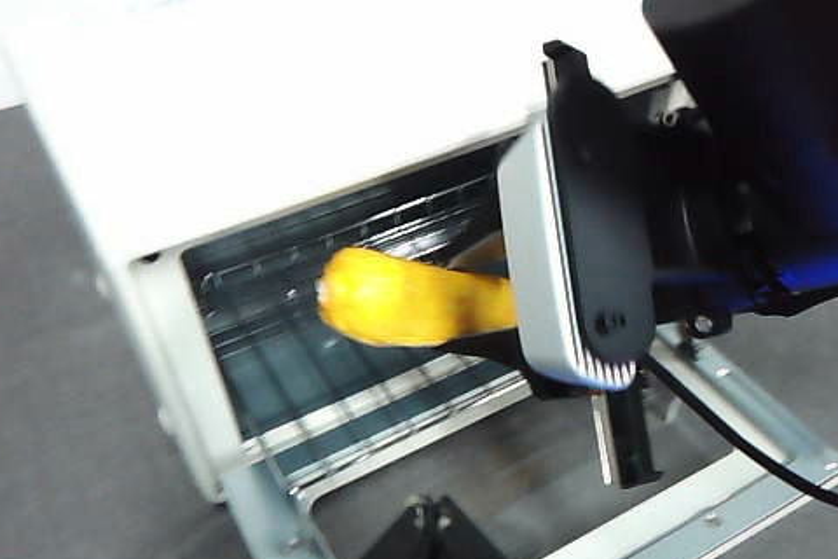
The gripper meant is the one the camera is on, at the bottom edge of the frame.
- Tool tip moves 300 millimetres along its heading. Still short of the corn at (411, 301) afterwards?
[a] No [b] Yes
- a
